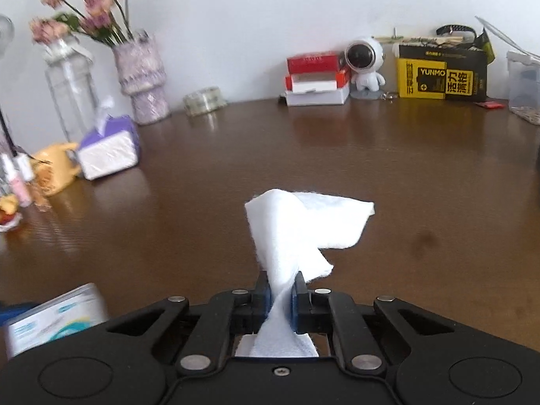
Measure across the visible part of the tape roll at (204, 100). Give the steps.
Physical size ≈ 9.7 cm
Edge pixels: (184, 109), (222, 94)
Size in the image = √((222 − 184)² + (109 − 94)²) = 41 px
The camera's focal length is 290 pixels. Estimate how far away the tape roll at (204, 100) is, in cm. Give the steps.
Depth = focal length × physical size / size in the image = 290 × 9.7 / 41 = 68.6 cm
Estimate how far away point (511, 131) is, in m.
0.338
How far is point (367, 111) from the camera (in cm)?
47.9
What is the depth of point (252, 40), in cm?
60.3
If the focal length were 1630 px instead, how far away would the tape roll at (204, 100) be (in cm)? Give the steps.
Depth = focal length × physical size / size in the image = 1630 × 9.7 / 41 = 385.6 cm
